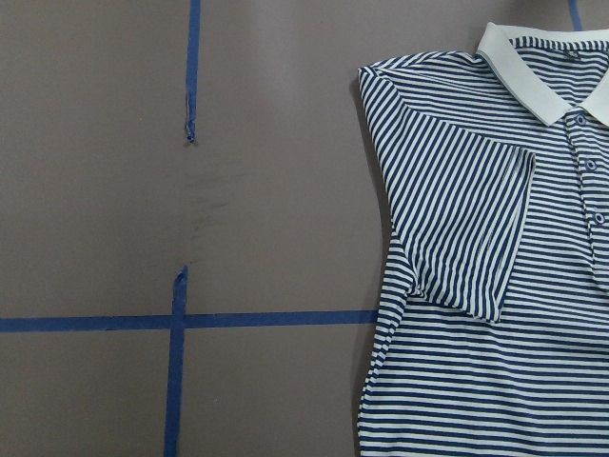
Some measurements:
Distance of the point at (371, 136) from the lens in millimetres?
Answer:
Depth: 398 mm.
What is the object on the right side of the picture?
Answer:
It is a striped shirt with a white collar.
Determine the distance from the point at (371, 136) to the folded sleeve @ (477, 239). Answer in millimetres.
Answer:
128 mm or so.
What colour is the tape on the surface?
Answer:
The tape is blue.
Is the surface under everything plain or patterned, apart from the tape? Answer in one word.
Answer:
Plain
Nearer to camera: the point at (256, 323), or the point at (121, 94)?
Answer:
Going with the point at (256, 323).
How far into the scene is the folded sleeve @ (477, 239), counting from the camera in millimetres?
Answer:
About 372 mm.
